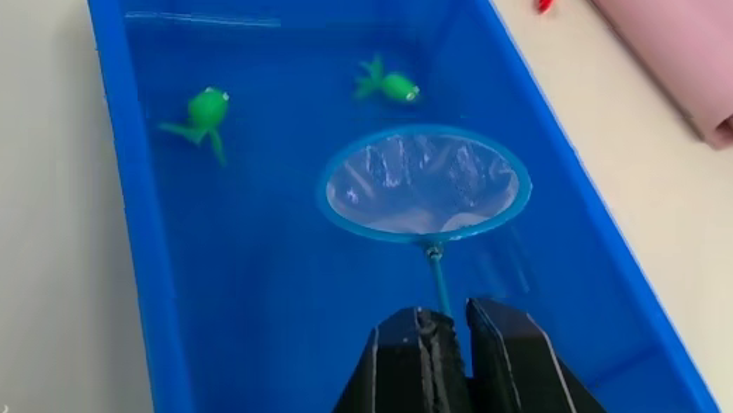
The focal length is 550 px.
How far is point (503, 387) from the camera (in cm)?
6.7
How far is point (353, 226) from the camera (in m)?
0.209
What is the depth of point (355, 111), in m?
0.309
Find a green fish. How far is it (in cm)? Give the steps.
Location: (208, 107)
Edge pixels: (194, 142), (224, 92)
Span in pixels = sqrt((224 - 194)^2 + (142 - 92)^2) = 58 px
Actual span ≈ 2.9 cm
Distance from the camera = focal length * actual span / span in pixels = 550 * 2.9 / 58 = 27.5 cm
